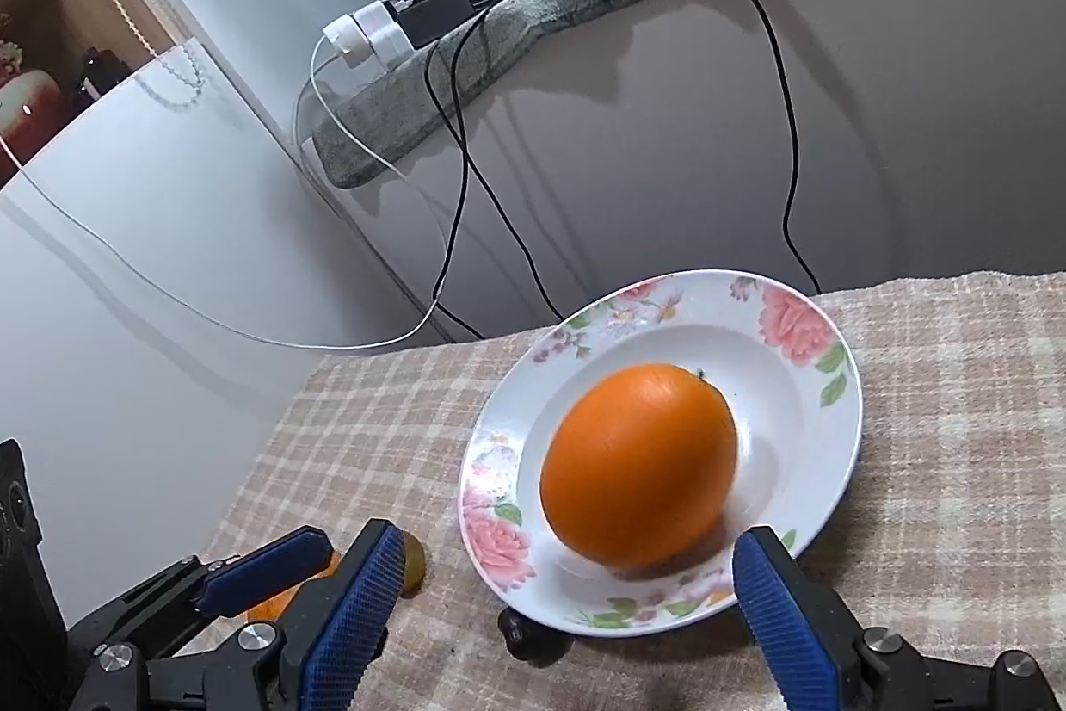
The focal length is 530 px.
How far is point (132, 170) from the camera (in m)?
0.351
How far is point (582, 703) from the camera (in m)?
0.178
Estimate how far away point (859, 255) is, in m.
0.375
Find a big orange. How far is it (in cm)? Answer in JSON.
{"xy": [639, 464], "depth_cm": 16.1}
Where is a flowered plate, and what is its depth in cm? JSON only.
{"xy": [783, 367], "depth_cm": 20.9}
